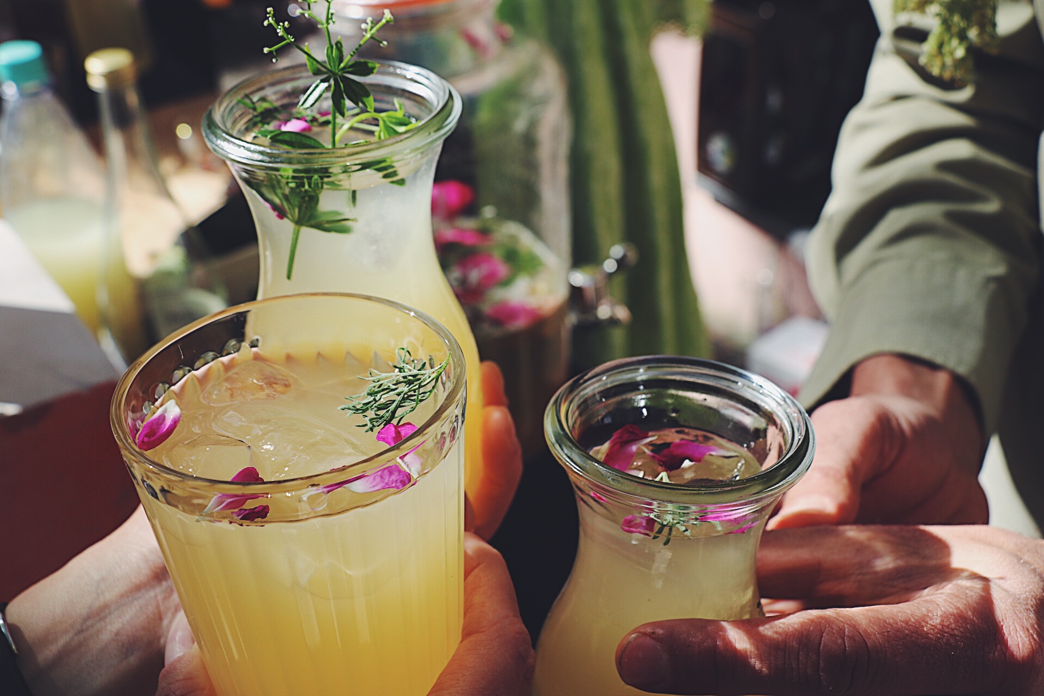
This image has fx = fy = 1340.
1. Pick the nearer of the bottle with gold cap at pixel (143,223) and the rosemary sprig at pixel (396,390). Tell me briefly.
That's the rosemary sprig.
2. To grasp the rosemary sprig at pixel (396,390), what opening width is needed? Tell me briefly.
I'd estimate 1.6 cm.
